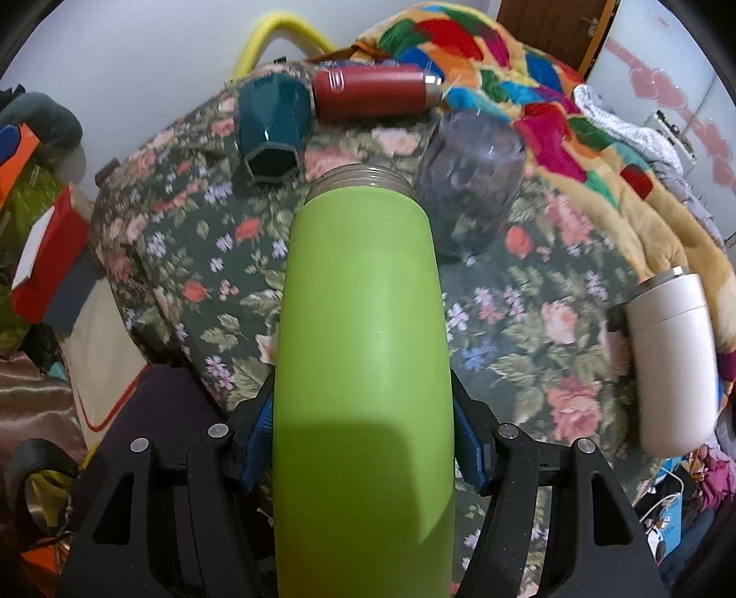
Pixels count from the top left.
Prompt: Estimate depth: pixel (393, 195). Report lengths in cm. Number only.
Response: 10.4

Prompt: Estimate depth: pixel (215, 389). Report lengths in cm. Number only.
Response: 16.7

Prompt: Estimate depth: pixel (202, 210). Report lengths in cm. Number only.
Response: 21.5

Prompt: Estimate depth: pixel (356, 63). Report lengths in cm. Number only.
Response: 51.8

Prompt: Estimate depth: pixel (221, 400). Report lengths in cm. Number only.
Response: 16.5

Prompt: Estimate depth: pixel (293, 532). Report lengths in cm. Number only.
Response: 6.2

